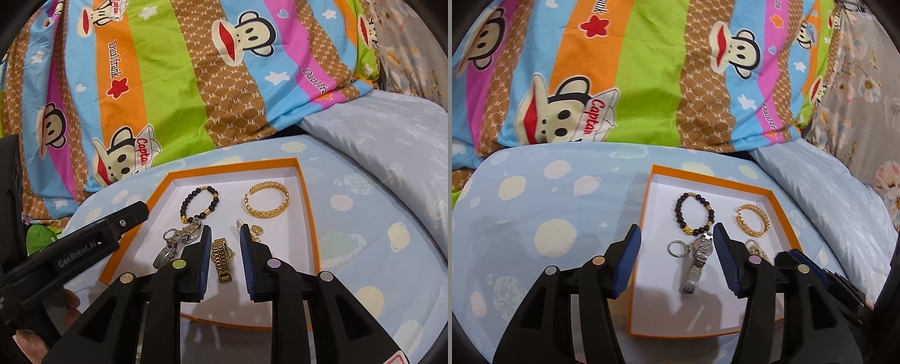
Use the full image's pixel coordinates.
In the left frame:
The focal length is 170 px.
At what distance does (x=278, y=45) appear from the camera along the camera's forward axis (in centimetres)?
35.5

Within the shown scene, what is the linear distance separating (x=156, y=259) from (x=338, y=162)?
0.963 ft

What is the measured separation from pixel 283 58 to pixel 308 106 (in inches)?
6.60

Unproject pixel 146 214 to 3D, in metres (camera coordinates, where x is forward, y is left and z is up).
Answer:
(0.153, 0.076, -0.025)

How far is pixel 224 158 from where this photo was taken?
329 mm

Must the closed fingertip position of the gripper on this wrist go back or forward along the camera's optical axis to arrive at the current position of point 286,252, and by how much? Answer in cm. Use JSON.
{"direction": "forward", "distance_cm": 2.1}

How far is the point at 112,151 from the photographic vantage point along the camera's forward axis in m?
0.37

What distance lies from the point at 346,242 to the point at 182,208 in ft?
0.69

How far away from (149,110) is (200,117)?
131 mm

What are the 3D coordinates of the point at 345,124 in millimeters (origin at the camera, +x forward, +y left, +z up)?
(258, -231, 123)

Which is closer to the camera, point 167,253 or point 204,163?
point 167,253

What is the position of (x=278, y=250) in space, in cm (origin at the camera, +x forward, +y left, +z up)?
(15.4, -5.1, -6.0)

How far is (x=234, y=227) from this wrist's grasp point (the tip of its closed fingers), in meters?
0.07

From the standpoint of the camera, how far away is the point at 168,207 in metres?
0.25

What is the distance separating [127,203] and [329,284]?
1.097 ft

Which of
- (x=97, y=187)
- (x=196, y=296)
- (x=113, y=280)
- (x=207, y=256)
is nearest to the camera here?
(x=196, y=296)

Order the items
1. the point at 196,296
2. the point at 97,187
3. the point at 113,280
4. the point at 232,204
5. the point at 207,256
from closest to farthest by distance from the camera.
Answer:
the point at 196,296 → the point at 207,256 → the point at 113,280 → the point at 232,204 → the point at 97,187

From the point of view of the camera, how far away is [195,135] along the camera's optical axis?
378 mm

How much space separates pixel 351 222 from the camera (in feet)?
0.49

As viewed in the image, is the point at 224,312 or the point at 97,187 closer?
the point at 224,312

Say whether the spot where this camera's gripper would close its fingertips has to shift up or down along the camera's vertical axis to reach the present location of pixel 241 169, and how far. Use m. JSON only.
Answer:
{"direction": "up", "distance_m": 0.064}

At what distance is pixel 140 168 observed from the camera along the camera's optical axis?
390 millimetres

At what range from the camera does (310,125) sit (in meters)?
0.32

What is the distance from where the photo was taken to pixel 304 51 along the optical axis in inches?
14.10

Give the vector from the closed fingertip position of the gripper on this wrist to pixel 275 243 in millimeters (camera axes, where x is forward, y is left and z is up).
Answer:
(33, -49, -18)

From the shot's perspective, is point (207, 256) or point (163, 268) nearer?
point (163, 268)

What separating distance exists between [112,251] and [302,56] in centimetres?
59.9
